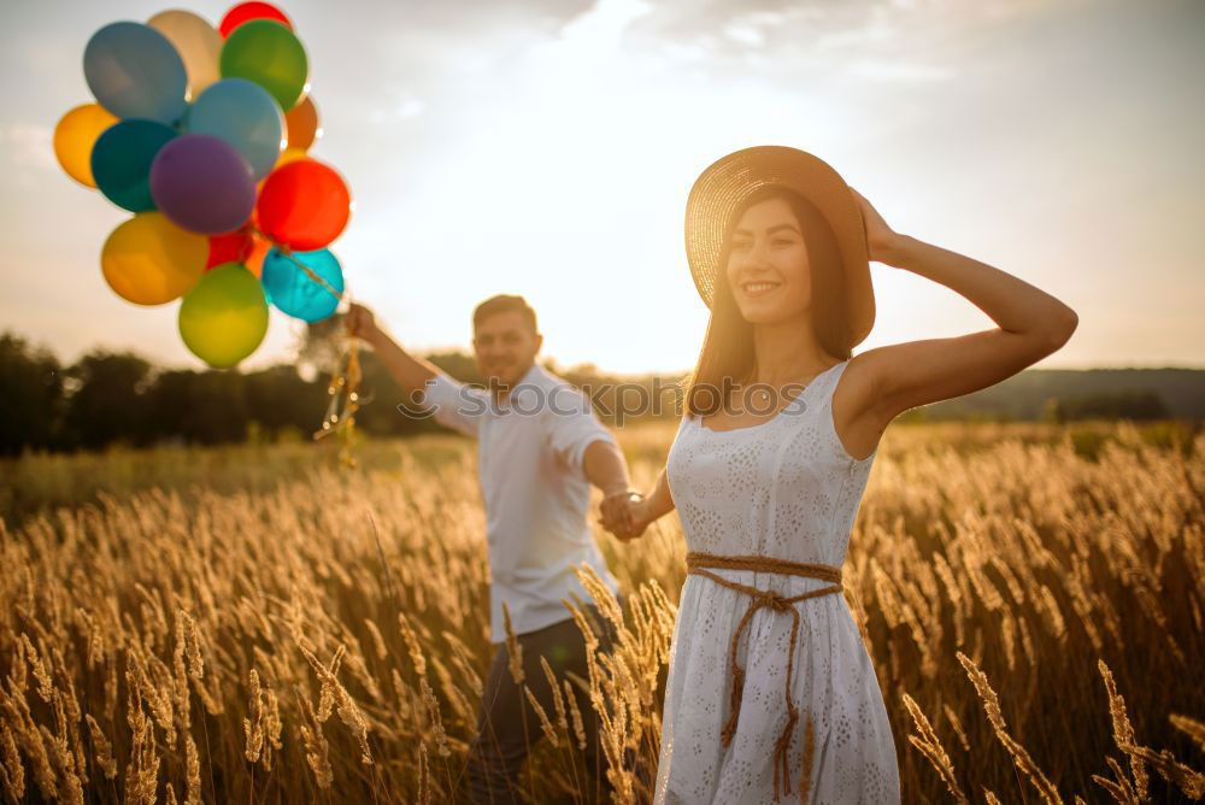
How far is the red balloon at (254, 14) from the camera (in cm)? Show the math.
Opposite edges: (217, 29), (290, 20)
Real size ≈ 34.5 cm
Size in pixels = √((290 - 217)² + (29 - 20)²) = 74 px
Focal length ≈ 690 px
Depth = focal length × real size / size in pixels = 690 × 34.5 / 74 = 321.7 cm
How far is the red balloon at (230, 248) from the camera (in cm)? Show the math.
Opposite edges: (208, 251), (254, 244)
Real size ≈ 19.8 cm
Size in pixels = √((254 - 208)² + (251 - 244)²) = 47 px
Depth = focal length × real size / size in pixels = 690 × 19.8 / 47 = 290.7 cm
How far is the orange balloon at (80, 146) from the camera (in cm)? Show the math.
Opposite edges: (96, 103), (72, 179)
Real size ≈ 34.8 cm
Size in pixels = √((96 - 72)² + (179 - 103)²) = 80 px
Depth = focal length × real size / size in pixels = 690 × 34.8 / 80 = 300.1 cm
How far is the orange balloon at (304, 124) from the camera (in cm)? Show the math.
Opposite edges: (306, 96), (307, 152)
Real size ≈ 27.3 cm
Size in pixels = √((307 - 306)² + (152 - 96)²) = 56 px
Depth = focal length × real size / size in pixels = 690 × 27.3 / 56 = 336.4 cm
